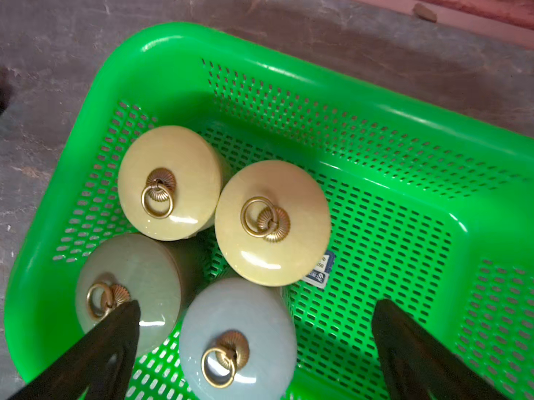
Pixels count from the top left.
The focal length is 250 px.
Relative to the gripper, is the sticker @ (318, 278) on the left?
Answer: No.
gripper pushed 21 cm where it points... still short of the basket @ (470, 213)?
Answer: No.
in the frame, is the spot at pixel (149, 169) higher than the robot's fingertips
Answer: Yes.
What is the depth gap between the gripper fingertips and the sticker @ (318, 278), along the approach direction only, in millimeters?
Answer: Approx. 115 mm.
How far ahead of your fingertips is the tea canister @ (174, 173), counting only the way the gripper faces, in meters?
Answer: Approx. 0.097 m.
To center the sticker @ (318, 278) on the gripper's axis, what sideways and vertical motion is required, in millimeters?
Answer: 65 mm right, 105 mm down.
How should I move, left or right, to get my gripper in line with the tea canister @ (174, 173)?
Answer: Left.
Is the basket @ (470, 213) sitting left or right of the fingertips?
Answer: Right.
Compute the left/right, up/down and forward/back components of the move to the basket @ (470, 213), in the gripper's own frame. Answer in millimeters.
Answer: 194 mm right, 37 mm down, 123 mm forward.
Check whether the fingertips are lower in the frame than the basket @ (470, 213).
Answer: Yes.
